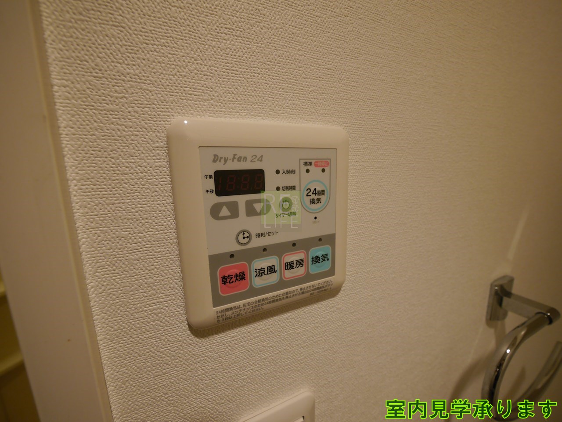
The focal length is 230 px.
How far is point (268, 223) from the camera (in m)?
0.140
